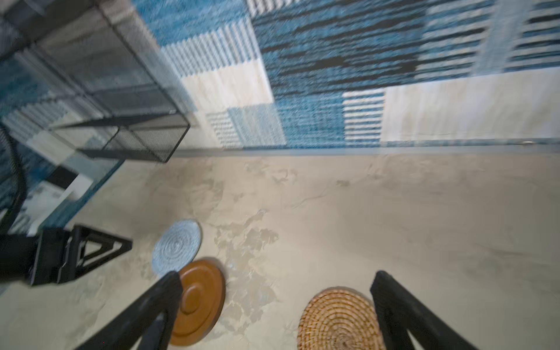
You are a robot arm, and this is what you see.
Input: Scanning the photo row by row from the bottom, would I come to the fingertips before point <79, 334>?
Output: No.
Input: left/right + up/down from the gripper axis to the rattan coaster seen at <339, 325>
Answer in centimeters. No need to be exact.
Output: Move the gripper 8 cm right and 17 cm down.
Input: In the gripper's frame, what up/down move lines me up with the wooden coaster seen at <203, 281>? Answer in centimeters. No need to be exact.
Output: The TCP, moving up or down in the gripper's own frame to center on the wooden coaster seen at <203, 281>, needs to go 20 cm down.
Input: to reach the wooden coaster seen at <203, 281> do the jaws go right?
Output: No
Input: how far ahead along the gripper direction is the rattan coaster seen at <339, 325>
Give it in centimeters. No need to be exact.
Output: 7 cm more.
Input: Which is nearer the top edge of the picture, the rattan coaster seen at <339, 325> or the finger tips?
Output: The finger tips are closer to the top edge than the rattan coaster seen at <339, 325>.
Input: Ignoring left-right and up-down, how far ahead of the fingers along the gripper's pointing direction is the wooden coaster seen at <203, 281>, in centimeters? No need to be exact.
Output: Around 15 cm forward.
